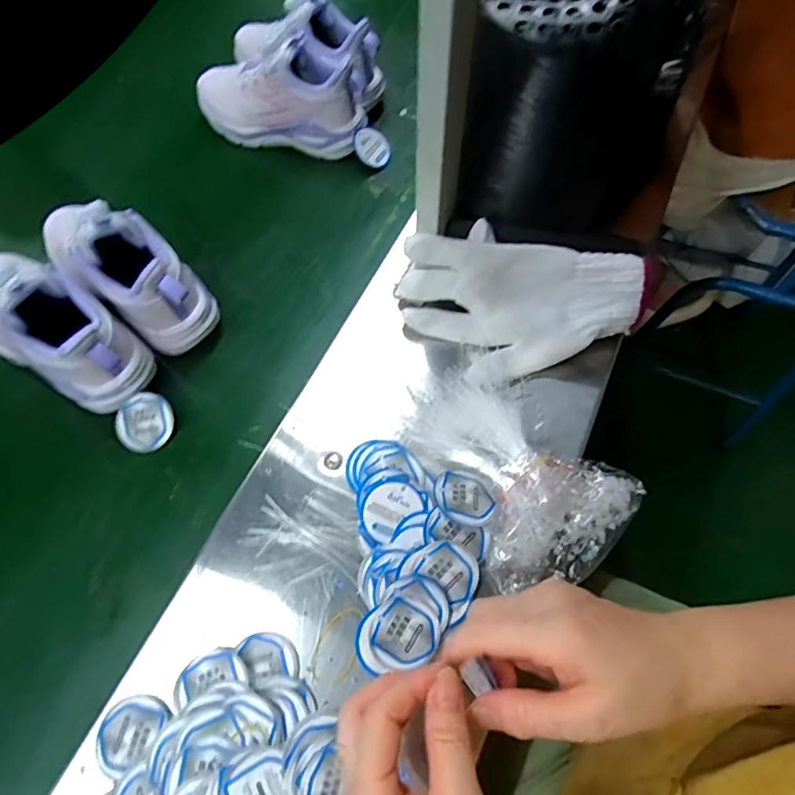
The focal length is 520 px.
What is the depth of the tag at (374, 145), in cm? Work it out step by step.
Edges: (372, 127), (372, 169)
Actual span ~ 4.9 cm
Apparent span = 169 - 127 = 42 px
Depth = focal length * actual span / apparent span = 520 * 4.9 / 42 = 60.7 cm
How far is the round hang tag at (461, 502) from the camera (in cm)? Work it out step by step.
Edges: (435, 500), (495, 500)
Actual span ~ 4.6 cm
Apparent span = 495 - 435 = 60 px
Depth = focal length * actual span / apparent span = 520 * 4.6 / 60 = 39.9 cm
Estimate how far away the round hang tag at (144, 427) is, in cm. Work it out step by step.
Edges: (144, 392), (144, 454)
Actual span ~ 5.6 cm
Apparent span = 454 - 392 = 62 px
Depth = focal length * actual span / apparent span = 520 * 5.6 / 62 = 47.0 cm
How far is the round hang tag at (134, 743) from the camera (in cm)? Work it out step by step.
Edges: (154, 696), (104, 774)
Actual span ~ 6.1 cm
Apparent span = sqrt((154 - 104)**2 + (774 - 696)**2) = 93 px
Depth = focal length * actual span / apparent span = 520 * 6.1 / 93 = 34.1 cm
